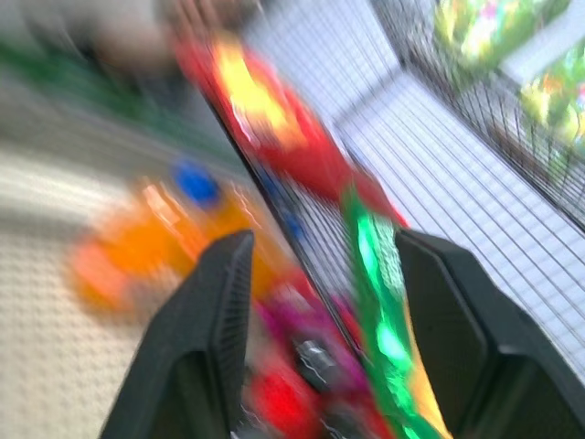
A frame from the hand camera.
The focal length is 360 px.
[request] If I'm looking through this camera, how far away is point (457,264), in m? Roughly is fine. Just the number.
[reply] 0.07
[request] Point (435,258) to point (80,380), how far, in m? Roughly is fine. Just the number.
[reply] 0.27
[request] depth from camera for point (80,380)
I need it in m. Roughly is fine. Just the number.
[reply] 0.25
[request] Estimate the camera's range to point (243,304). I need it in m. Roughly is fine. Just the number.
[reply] 0.08
